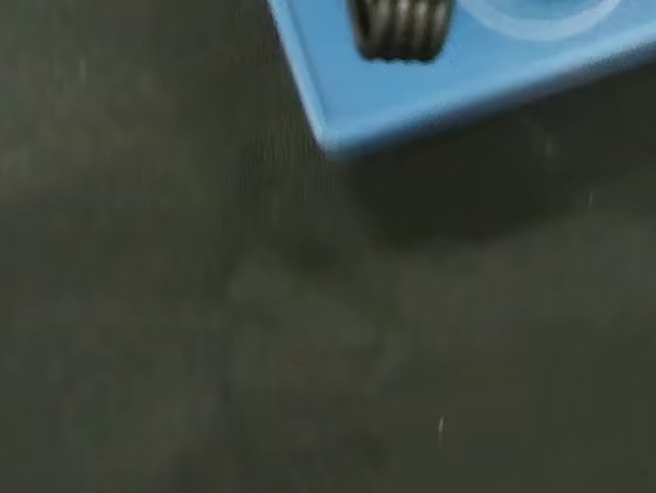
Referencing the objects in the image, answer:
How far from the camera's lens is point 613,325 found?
0.765 ft

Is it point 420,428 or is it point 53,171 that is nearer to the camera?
point 420,428

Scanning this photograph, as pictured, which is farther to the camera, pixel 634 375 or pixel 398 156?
pixel 398 156

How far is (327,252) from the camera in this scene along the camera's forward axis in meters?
0.254

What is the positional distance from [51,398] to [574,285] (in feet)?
0.377

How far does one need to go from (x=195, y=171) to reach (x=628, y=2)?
104 mm

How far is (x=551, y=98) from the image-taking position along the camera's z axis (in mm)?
258

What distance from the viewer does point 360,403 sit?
0.237 meters

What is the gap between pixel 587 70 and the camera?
0.821 ft

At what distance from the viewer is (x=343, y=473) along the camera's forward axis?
0.758ft

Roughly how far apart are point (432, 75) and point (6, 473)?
0.124 metres

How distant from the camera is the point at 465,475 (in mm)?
226

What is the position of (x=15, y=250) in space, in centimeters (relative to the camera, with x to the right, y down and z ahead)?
(-7.1, 0.1, 27.0)

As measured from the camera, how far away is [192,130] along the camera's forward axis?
275mm

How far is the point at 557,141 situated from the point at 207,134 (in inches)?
3.21

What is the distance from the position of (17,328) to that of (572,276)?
4.85 inches

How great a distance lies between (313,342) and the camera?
245 mm

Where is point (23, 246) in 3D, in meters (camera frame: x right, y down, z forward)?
(-0.070, 0.000, 0.270)

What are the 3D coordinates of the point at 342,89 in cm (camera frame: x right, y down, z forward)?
(0.3, -3.4, 25.3)

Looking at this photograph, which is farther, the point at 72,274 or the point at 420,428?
the point at 72,274
